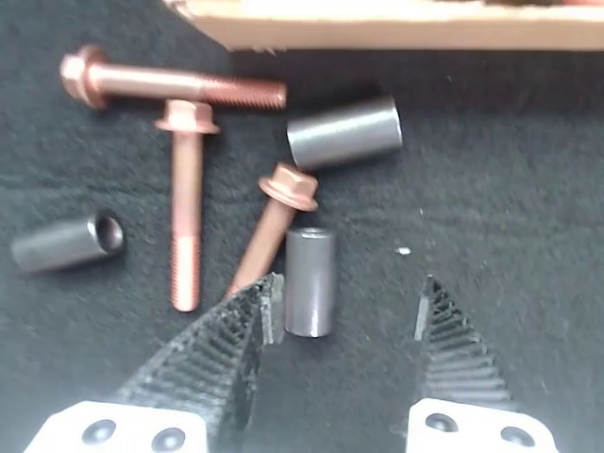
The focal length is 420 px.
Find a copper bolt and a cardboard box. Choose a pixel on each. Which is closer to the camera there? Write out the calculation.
Copper bolt: pixel (91, 79), depth ≈ 15.0 cm
Cardboard box: pixel (242, 24), depth ≈ 11.7 cm
Depths: 11.7 < 15.0
Closer: cardboard box
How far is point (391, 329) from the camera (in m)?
0.163
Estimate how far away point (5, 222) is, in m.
0.185
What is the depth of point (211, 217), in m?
0.169
